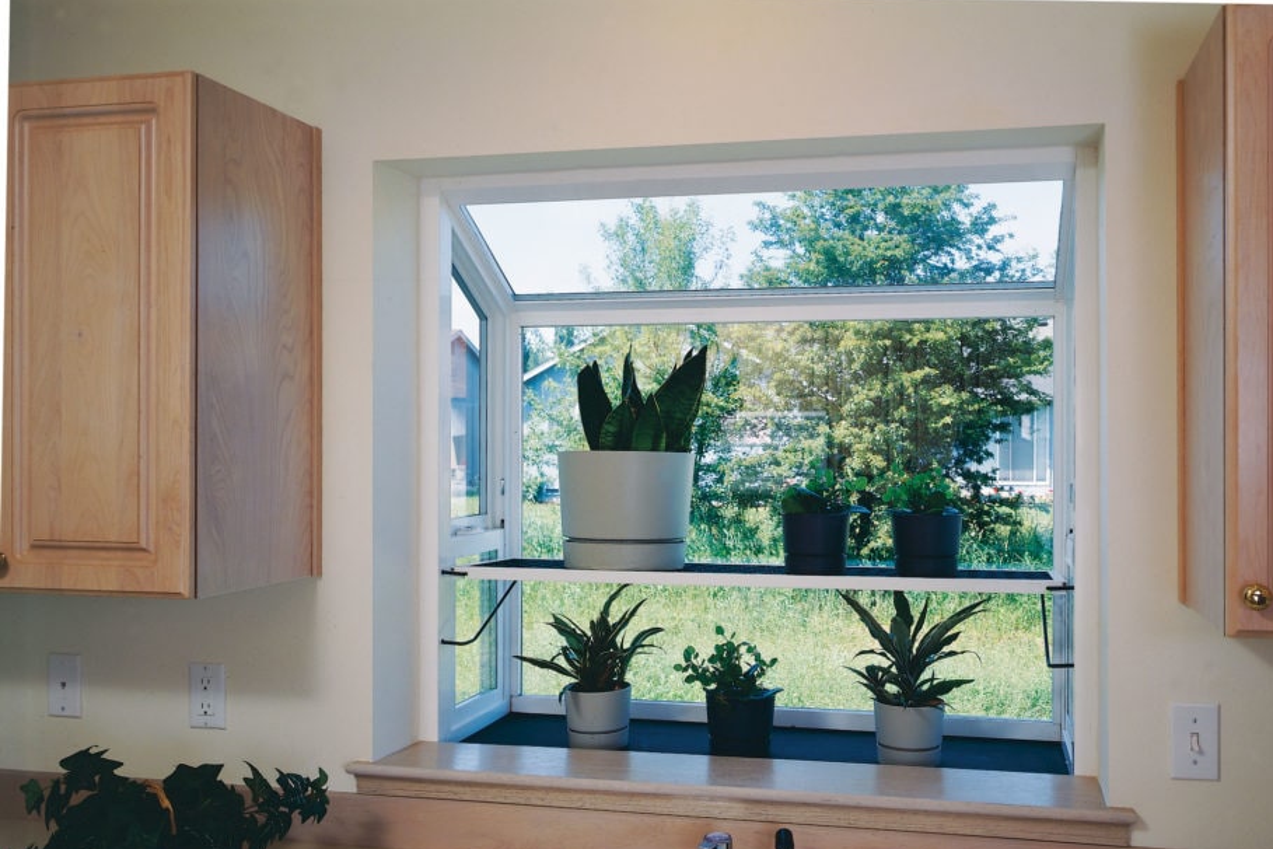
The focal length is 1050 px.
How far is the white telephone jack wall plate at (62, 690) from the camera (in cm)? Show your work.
Endpoints: (64, 653), (65, 718)
Physical span ~ 11.2 cm
Apparent span = sqrt((65 - 64)**2 + (718 - 653)**2) = 65 px
Depth = focal length * physical span / apparent span = 1050 * 11.2 / 65 = 180.9 cm
